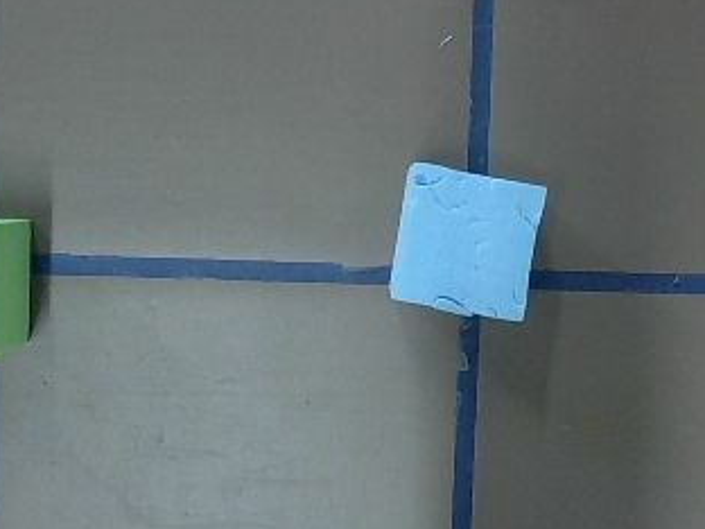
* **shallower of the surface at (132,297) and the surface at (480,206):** The surface at (480,206).
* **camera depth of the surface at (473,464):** 0.51 m.
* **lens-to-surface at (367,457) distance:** 0.51 m.
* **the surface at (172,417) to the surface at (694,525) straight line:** 0.26 m.
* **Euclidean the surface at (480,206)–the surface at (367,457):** 0.15 m.
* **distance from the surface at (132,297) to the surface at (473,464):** 0.18 m.
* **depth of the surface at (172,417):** 0.51 m.
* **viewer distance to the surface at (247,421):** 0.51 m.
